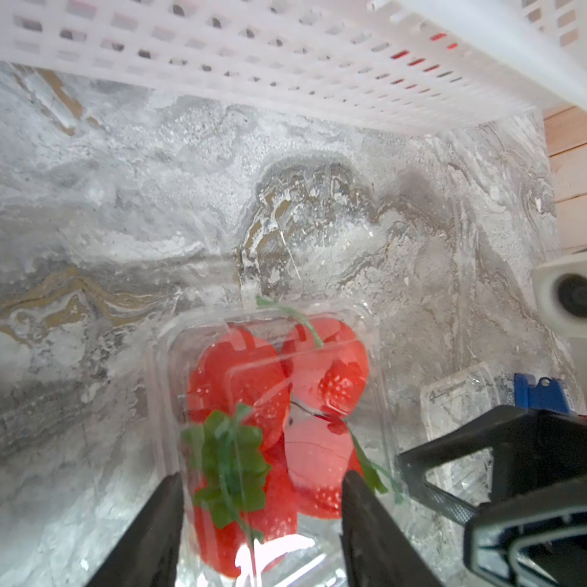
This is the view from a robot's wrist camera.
- How far are the fingers' ends from the white basket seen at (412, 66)?
A. 5 cm
B. 15 cm
C. 3 cm
D. 8 cm
- B
